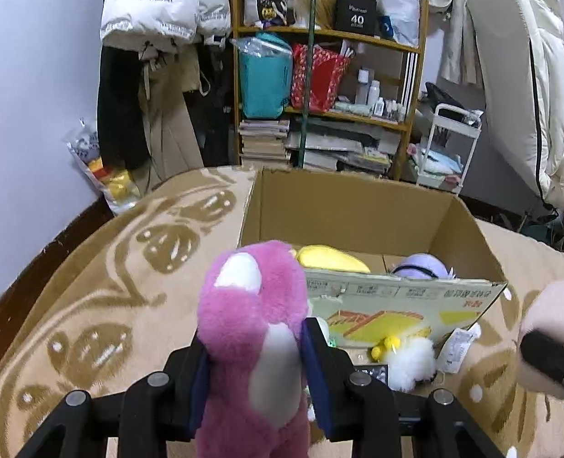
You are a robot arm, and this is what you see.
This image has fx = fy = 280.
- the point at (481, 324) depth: 28.6 centimeters
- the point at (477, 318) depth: 22.4 centimeters
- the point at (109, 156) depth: 87.2 centimeters
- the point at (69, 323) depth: 24.9 centimeters
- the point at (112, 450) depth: 16.0 centimeters
